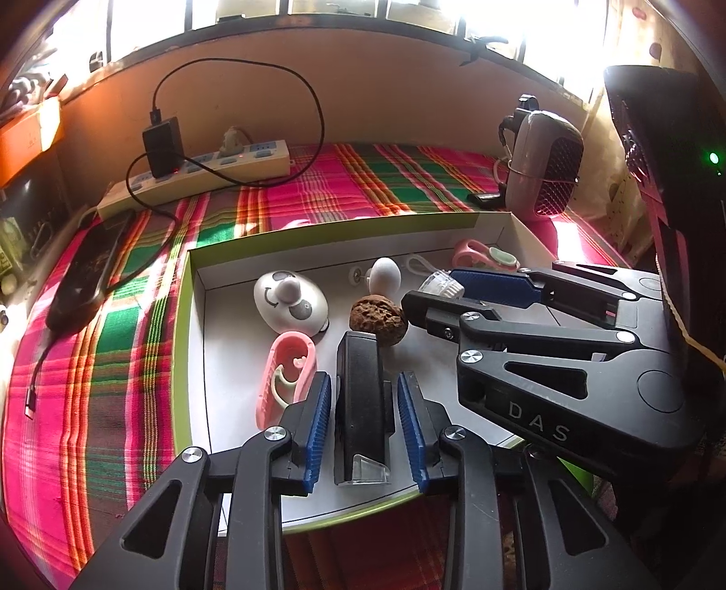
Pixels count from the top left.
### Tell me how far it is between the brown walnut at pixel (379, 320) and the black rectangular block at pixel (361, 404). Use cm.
Best guess: 4.5 cm.

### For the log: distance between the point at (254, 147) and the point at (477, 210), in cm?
Best guess: 27.8 cm.

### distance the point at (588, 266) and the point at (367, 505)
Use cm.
Somewhere around 17.1 cm.

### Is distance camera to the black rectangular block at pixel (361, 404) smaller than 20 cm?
Yes

